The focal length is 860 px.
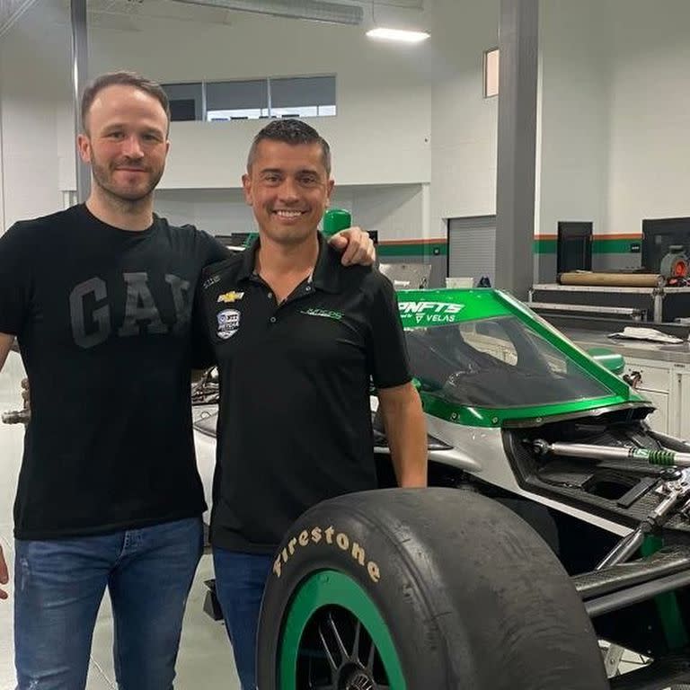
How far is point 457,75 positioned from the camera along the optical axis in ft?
50.2

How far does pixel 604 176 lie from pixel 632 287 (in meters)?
7.16

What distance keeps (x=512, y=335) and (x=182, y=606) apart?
5.11 ft

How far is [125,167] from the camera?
1885 mm

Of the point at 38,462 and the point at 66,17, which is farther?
the point at 66,17

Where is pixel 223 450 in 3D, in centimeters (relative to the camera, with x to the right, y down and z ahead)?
(-28, 24, 197)

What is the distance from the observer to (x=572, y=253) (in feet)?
44.2

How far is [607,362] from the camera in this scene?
360 cm

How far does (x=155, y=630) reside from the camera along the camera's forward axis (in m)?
2.04

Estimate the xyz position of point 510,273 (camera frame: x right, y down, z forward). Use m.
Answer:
(1.57, -0.68, 8.17)

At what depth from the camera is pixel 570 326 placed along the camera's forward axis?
7484 mm

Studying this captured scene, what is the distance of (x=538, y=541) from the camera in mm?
1354

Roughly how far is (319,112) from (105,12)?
15.0ft

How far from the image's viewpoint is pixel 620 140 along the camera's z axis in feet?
43.4

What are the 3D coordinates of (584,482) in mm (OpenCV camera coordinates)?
(689, 397, 2477)

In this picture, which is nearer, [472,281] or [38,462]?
[38,462]

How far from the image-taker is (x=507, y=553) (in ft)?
4.29

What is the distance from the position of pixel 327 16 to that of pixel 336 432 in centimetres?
1408

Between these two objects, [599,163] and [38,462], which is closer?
[38,462]

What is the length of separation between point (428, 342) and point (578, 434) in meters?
0.64

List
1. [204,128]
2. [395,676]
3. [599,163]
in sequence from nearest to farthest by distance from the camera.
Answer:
1. [395,676]
2. [599,163]
3. [204,128]

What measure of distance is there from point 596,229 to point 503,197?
6.09m

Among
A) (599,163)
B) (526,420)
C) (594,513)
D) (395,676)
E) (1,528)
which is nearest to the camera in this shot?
(395,676)
